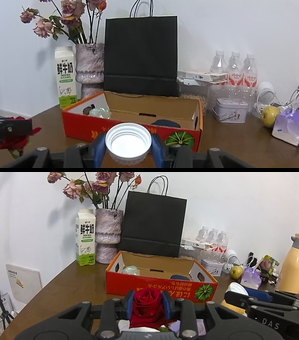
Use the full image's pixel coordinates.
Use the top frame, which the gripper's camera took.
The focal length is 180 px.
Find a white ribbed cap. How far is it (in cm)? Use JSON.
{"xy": [128, 142], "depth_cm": 12.9}
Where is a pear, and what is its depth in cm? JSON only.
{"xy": [269, 113], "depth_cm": 43.5}
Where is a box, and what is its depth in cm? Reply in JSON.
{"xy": [89, 126], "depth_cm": 40.8}
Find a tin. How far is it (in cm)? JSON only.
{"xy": [230, 110], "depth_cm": 50.9}
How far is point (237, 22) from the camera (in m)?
0.551
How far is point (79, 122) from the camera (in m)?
0.415
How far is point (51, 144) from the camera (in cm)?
40.3
